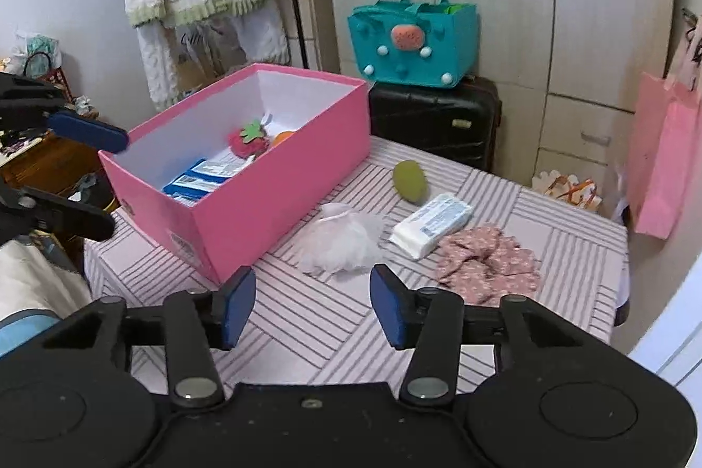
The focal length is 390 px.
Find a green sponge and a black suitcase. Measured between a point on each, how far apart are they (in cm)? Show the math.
Green sponge: pixel (409, 179), depth ~ 44.4 cm
Black suitcase: pixel (435, 121), depth ~ 98.4 cm
Difference across the image ~ 27.0 cm
Depth difference = 98.4 - 44.4 = 54.0 cm
Total distance = sqrt(difference across the image**2 + depth difference**2) = sqrt(27.0**2 + 54.0**2) = 60.4 cm
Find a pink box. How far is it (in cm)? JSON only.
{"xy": [283, 190], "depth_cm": 40.8}
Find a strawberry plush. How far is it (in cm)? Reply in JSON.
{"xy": [247, 138], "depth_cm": 54.3}
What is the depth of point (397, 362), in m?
0.292
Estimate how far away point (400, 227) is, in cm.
39.3
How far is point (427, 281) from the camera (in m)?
0.359
